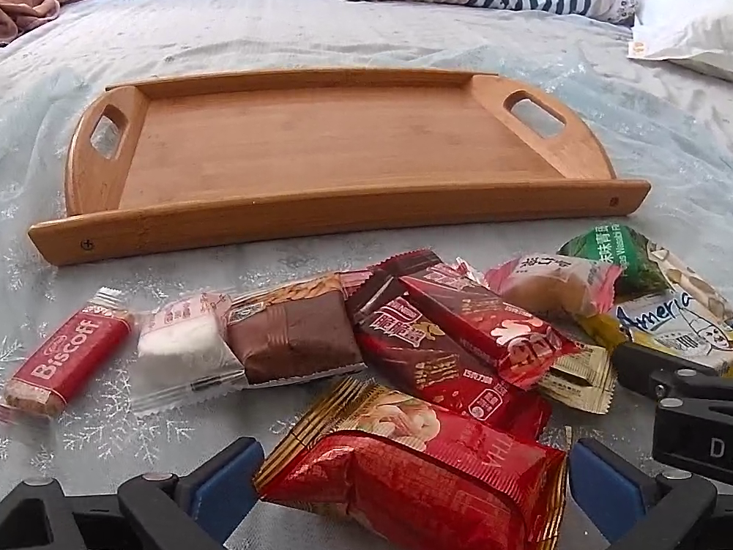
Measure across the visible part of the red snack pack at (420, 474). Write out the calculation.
Physical size ≈ 4.1 cm
Opposite edges: (394, 543), (445, 409)
Apparent size = √((445 - 394)² + (543 - 409)²) = 143 px
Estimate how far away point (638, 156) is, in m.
0.444
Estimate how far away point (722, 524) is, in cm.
8.2
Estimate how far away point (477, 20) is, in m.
1.015
